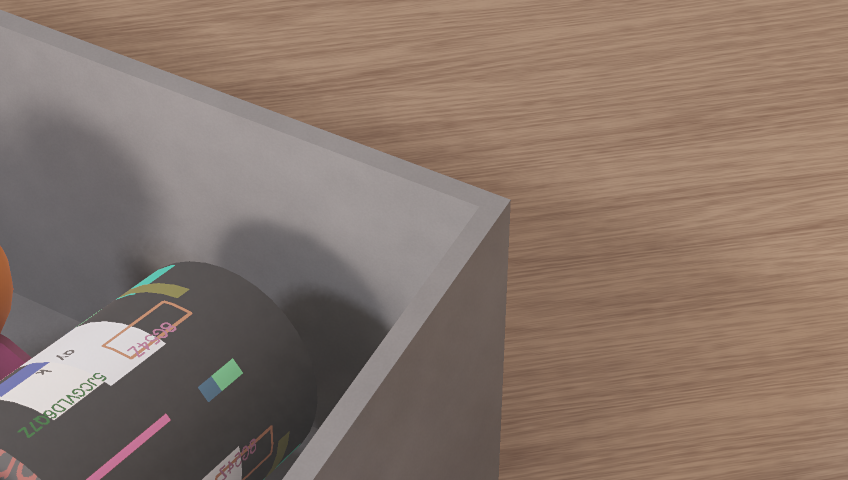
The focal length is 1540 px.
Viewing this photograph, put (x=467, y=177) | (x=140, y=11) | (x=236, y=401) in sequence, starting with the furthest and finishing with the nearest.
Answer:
(x=140, y=11), (x=467, y=177), (x=236, y=401)

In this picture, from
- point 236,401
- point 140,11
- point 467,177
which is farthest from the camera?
point 140,11

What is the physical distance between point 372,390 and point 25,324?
0.940ft

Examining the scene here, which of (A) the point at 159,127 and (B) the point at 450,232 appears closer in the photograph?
(B) the point at 450,232

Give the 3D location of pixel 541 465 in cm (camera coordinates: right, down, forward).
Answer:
(4.8, 9.2, 63.0)

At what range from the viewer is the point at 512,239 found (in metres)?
0.72

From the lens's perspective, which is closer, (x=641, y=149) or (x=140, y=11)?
(x=641, y=149)

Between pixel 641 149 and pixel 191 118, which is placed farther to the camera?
pixel 641 149

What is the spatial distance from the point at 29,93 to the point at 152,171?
0.184 ft

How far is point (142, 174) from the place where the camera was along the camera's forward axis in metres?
0.58

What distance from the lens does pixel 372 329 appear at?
571 mm

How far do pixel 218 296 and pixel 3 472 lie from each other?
0.340 ft

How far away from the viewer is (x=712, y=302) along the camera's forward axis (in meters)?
0.69

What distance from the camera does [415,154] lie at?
0.76 metres

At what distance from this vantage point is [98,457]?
1.448 ft

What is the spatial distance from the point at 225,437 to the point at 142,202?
5.60 inches

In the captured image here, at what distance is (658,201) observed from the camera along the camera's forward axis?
732 millimetres

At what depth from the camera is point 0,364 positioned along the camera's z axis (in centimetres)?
55.3

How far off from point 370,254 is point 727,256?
0.756 feet

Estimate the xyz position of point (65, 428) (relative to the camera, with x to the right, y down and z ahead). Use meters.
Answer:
(-0.103, 0.054, 0.442)

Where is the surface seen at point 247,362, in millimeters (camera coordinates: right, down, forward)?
(-57, 39, 495)

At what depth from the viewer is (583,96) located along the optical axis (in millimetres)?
784

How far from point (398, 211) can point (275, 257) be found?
0.241 ft
